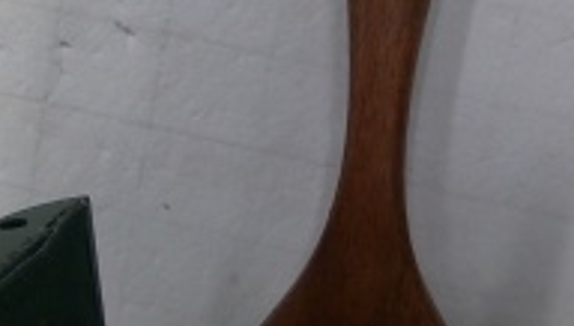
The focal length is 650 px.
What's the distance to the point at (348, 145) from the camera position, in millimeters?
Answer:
126mm
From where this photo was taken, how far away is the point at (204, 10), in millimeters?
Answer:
140mm
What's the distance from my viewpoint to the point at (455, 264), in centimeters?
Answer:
13.7cm
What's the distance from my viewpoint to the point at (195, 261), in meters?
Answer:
0.144m
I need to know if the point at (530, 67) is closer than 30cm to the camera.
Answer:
Yes
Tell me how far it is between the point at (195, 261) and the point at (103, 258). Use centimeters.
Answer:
2.1cm
